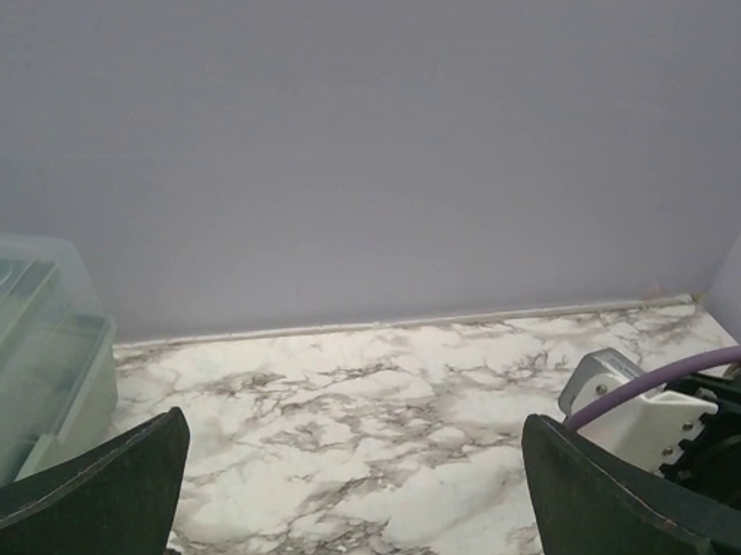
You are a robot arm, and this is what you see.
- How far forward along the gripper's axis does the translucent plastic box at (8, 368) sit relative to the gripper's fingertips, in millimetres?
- 184 mm.
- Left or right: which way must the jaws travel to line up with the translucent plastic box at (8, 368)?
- Left.
